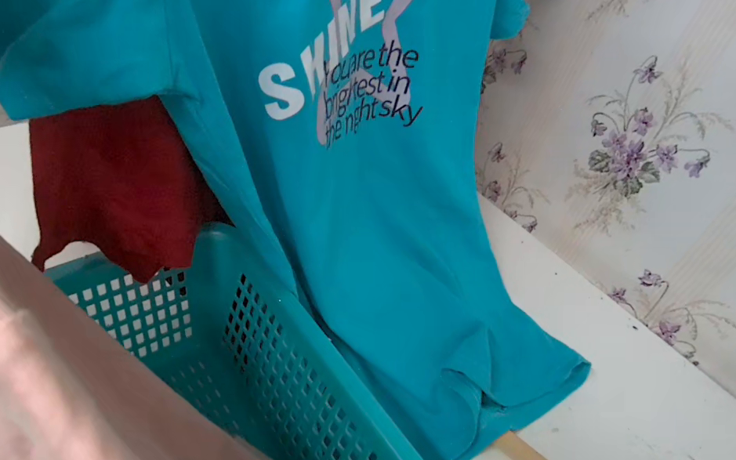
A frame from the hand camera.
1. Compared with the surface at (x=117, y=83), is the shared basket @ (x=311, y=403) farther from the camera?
Yes.
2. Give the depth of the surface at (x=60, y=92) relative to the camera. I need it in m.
0.217 metres, roughly.
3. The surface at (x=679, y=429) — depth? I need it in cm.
That's 52.7 centimetres.
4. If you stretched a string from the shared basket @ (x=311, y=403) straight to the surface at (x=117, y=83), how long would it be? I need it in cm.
I get 23.4 centimetres.
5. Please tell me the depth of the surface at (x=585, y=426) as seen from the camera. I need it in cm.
50.0 centimetres or so.
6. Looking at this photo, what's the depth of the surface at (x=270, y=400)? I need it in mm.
I'd say 397 millimetres.
